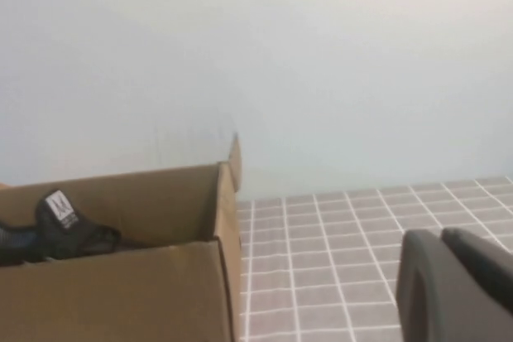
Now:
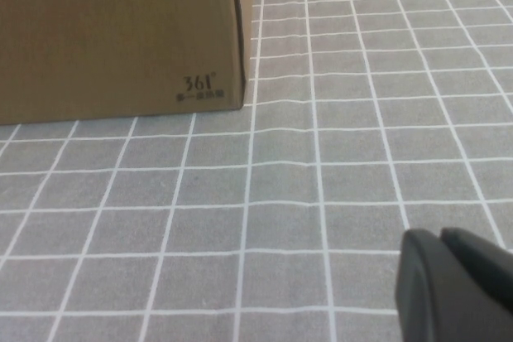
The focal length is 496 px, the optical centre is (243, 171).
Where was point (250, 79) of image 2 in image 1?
[241, 338]
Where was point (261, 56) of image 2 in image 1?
[251, 312]
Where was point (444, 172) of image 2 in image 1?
out of view
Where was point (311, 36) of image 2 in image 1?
[296, 289]
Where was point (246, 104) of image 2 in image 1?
out of view
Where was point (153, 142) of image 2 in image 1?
out of view
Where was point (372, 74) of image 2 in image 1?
[354, 330]
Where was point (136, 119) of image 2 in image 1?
out of view
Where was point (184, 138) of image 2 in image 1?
out of view
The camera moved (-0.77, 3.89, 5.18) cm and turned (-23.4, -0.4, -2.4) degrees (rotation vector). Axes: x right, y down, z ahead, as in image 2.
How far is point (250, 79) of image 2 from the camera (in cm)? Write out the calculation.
In image 1: (241, 338)
Lens distortion: small
Corrected for the turn = (241, 338) rotated by (23.4, 0.4, 2.4) degrees = (242, 129)
Parallax in y = 129 - 79 = 50 px
Pixels from centre = 129 - 171 = -42 px
Depth = (focal length * move down - pixels from centre * move ahead) / parallax = (496 * 3.89 - (-42) * 5.18) / 50 = (1929.44 - (-217.56)) / 50 = 2147 / 50 = 42.9 cm
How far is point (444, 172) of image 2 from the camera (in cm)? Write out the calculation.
In image 1: out of view, so can't triangulate
Depth ~ 32.8 cm
